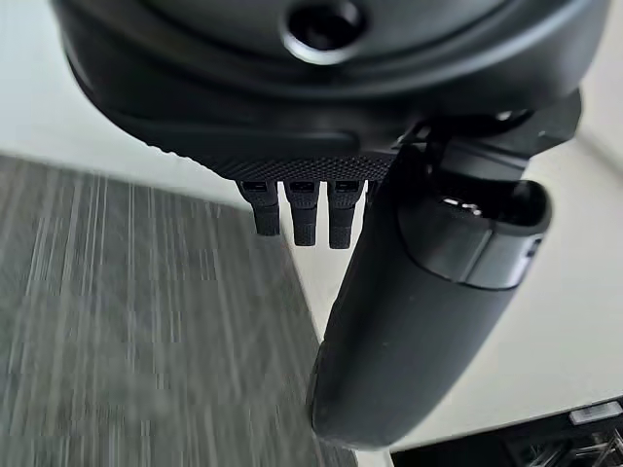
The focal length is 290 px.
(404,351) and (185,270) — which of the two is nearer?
(404,351)

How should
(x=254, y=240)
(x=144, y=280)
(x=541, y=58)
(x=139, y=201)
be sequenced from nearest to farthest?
(x=541, y=58) < (x=144, y=280) < (x=139, y=201) < (x=254, y=240)

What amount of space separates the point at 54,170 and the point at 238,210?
42.1 centimetres

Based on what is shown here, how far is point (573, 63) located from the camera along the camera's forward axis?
0.043m

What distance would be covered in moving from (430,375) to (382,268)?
0.030m

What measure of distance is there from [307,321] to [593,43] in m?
0.813

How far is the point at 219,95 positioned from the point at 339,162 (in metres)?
0.036

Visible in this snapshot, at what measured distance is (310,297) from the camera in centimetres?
78.1

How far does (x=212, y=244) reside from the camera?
30.33 inches

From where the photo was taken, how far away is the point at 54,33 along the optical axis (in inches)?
19.40

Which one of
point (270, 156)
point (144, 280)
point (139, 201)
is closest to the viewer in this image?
point (270, 156)

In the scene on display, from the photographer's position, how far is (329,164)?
0.079 metres

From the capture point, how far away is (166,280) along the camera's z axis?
2.063 ft

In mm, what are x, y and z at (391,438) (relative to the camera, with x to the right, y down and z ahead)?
(18, 54, 82)

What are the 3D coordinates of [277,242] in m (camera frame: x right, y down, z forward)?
(-0.150, -0.002, 0.924)

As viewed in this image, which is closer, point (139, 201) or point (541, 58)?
point (541, 58)

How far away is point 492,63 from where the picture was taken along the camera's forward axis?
43 mm

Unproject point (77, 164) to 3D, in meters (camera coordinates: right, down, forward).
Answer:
(-0.526, -0.166, 0.626)

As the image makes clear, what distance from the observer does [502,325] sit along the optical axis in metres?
0.465

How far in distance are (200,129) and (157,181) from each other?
76.1 centimetres

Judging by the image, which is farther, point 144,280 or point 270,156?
point 144,280

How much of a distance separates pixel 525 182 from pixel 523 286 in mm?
481

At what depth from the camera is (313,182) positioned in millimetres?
104
